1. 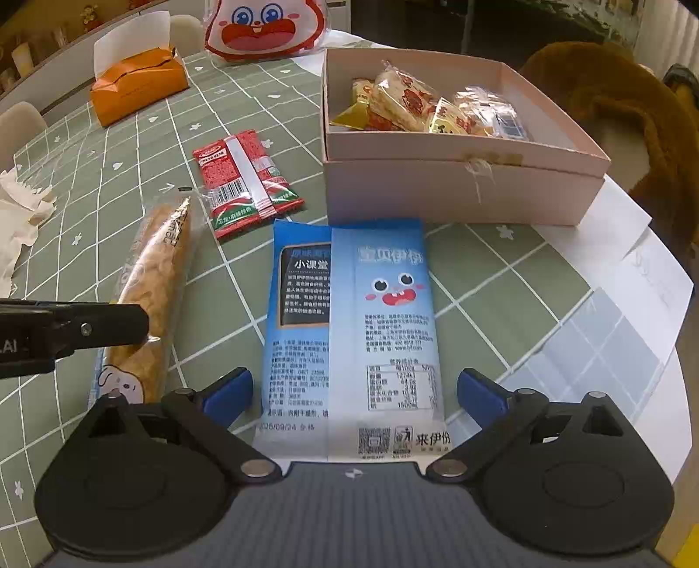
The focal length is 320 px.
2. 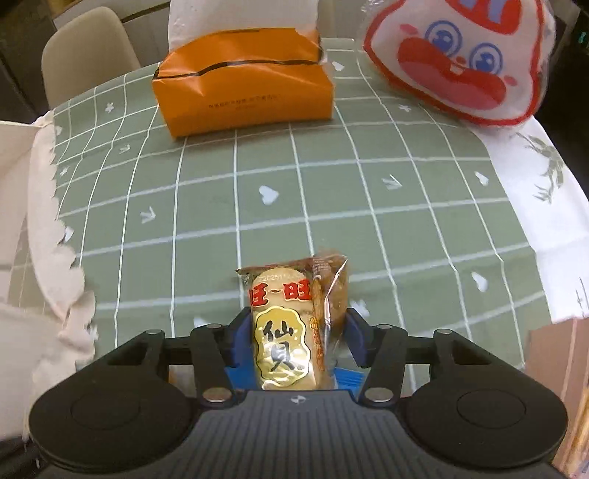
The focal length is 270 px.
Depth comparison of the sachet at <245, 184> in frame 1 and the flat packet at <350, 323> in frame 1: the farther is the sachet.
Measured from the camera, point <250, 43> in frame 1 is 396 mm away.
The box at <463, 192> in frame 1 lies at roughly 191 mm from the camera.
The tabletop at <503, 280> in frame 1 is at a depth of 188 mm.
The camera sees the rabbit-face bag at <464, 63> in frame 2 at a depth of 186 mm.
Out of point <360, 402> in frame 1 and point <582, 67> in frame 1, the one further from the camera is point <582, 67> in frame 1.
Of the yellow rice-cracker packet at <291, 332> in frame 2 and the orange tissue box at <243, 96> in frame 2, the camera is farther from the orange tissue box.
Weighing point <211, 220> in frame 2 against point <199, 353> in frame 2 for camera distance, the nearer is point <199, 353> in frame 2.
